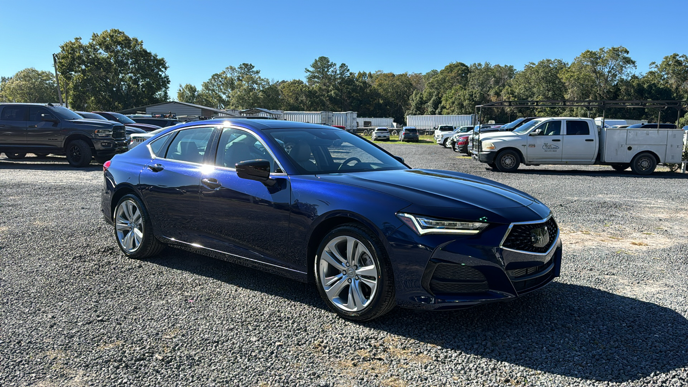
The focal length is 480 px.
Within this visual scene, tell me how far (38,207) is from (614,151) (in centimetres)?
1582

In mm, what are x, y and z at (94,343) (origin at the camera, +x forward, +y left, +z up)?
(3135, 1646, -988)

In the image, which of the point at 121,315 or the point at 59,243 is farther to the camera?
the point at 59,243

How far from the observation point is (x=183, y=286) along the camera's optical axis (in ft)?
14.0

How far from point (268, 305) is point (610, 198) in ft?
28.4

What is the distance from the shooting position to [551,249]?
3479 millimetres

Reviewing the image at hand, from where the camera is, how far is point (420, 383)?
267cm

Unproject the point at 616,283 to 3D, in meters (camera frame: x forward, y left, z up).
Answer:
(4.38, -2.51, -0.83)

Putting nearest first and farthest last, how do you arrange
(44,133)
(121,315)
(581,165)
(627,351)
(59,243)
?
(627,351)
(121,315)
(59,243)
(44,133)
(581,165)

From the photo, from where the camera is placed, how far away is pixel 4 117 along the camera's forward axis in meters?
14.8

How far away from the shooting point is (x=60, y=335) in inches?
128

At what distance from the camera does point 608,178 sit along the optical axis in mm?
14133

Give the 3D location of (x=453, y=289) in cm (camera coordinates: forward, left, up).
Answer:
(311, -71, -63)

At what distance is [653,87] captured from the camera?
75312mm

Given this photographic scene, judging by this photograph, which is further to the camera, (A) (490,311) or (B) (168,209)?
(B) (168,209)

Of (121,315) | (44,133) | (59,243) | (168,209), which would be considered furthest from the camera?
(44,133)

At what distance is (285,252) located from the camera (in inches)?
147

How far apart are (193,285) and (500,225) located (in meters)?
2.71

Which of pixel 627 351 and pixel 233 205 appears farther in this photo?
pixel 233 205

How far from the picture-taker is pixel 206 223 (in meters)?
4.28

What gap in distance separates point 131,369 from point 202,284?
59.3 inches

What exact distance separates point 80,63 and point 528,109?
64588 millimetres

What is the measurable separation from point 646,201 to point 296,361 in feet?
29.9
